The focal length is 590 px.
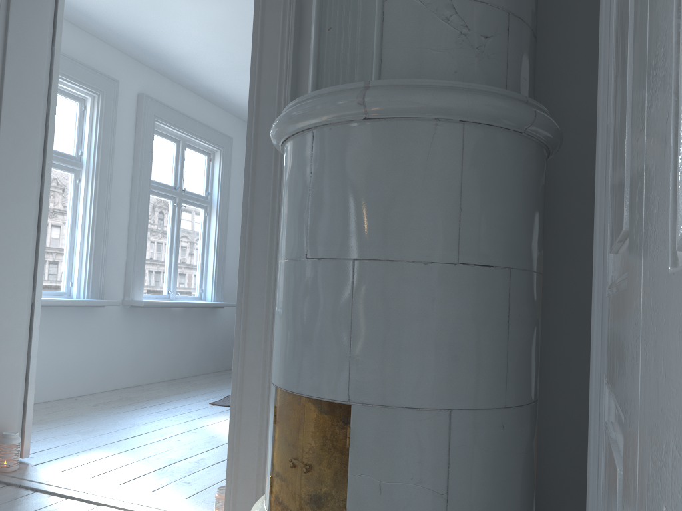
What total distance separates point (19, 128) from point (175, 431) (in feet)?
6.28

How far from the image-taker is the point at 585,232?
1728 millimetres

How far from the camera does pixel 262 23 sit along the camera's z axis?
2.12m

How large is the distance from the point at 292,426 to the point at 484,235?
2.06 feet

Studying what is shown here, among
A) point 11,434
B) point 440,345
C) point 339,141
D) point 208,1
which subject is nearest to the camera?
point 440,345

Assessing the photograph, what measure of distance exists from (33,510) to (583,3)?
2.59 meters

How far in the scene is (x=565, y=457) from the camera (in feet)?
5.59

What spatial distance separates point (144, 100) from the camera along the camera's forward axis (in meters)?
5.07

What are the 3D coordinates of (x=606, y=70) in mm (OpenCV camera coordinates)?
(460, -339, 1022)

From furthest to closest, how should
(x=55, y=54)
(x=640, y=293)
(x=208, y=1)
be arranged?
(x=208, y=1) > (x=55, y=54) > (x=640, y=293)

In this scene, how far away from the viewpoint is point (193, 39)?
4602mm

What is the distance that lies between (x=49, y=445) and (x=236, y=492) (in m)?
1.63

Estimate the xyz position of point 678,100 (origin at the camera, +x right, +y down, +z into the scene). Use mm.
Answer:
(164, -80, 287)

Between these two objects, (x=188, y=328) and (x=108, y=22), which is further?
(x=188, y=328)

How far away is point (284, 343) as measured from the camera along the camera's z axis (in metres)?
1.45

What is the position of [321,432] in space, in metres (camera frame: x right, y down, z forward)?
(-0.04, 0.37, 1.33)

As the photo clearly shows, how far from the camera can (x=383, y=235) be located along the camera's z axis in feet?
4.23

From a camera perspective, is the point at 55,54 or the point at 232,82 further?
the point at 232,82

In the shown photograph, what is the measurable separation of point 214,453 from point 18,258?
139cm

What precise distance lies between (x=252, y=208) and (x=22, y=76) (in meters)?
1.50

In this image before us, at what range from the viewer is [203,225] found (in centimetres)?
615

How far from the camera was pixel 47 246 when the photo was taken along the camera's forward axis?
172 inches

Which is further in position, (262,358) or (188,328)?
(188,328)
